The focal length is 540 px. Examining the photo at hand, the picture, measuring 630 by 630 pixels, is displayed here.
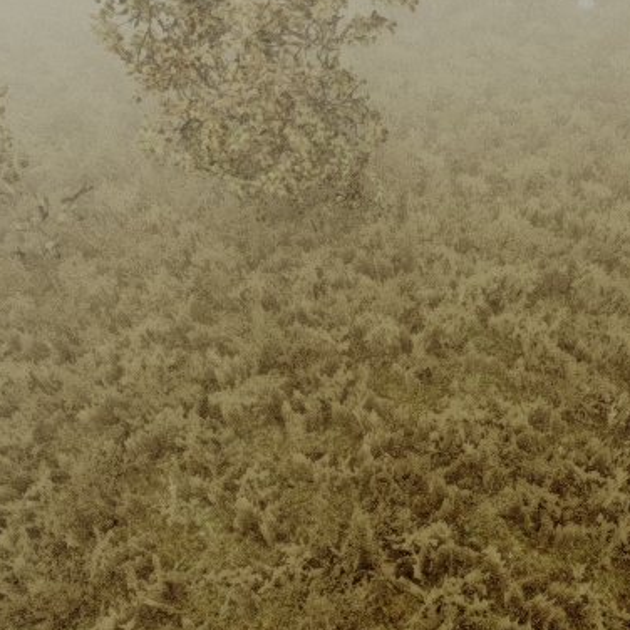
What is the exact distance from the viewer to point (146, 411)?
586cm

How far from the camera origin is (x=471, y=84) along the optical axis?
10.7 meters

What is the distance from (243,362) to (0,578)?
283cm

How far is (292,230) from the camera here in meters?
7.79

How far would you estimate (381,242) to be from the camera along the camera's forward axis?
7321mm

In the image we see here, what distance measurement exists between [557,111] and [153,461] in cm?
935

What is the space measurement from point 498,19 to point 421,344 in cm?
1083

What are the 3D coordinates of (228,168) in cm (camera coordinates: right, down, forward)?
(-95, -168, 649)

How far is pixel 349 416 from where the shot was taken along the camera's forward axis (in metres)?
5.59

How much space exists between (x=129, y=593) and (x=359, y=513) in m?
1.88

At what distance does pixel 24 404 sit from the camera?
5785mm

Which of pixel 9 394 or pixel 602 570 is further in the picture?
pixel 9 394

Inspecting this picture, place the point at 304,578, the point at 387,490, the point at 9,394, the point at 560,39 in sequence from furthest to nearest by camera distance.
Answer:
the point at 560,39 → the point at 9,394 → the point at 387,490 → the point at 304,578

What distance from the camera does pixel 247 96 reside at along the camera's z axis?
5588 millimetres

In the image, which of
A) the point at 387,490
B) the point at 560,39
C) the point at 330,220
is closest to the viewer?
the point at 387,490

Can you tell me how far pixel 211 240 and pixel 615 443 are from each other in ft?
19.0

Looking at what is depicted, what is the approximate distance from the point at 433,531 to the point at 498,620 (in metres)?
0.82

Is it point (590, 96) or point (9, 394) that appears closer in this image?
point (9, 394)

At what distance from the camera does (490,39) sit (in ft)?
40.5

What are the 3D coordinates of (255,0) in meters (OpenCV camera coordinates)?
(-0.54, -3.06, 5.53)

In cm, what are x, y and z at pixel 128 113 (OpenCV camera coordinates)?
(-359, -395, 1139)

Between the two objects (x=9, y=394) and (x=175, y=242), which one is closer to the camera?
(x=9, y=394)

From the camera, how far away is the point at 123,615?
4.41m
